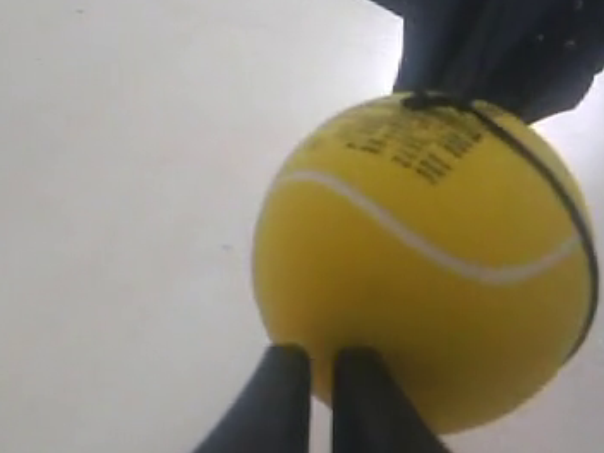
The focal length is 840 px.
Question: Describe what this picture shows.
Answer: A yellow ball with a curved white line, a dark line and printed black text sits in front of dark gripper fingers, with a plain pale surface behind it.

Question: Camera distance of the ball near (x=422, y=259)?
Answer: I'd say 4.9 inches.

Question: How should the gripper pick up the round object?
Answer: Open the fingers wide, centre them around it and close gently so it doesn't roll or slip away.

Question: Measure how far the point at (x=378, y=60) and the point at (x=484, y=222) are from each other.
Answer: 19.2 inches

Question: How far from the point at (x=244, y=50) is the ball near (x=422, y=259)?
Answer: 18.7 inches

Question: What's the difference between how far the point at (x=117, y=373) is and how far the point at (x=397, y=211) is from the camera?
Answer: 8.0 inches, approximately.

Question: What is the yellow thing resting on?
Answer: A plain, pale surface

